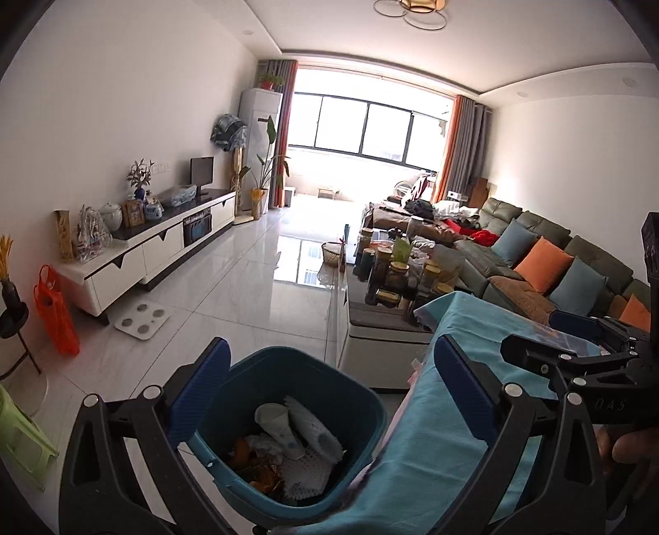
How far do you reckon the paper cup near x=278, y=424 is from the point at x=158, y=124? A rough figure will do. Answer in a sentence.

Between the paper cup near x=278, y=424 and the point at x=158, y=124, the distance is 219cm.

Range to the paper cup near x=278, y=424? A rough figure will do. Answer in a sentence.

By my estimate, the paper cup near x=278, y=424 is 29cm from the camera.

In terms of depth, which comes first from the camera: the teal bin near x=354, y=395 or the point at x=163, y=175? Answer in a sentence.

Of the teal bin near x=354, y=395 and the point at x=163, y=175, the shallower in depth is the teal bin near x=354, y=395.

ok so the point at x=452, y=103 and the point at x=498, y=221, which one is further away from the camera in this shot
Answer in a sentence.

Of the point at x=452, y=103 and the point at x=498, y=221, the one with the larger depth is the point at x=452, y=103.

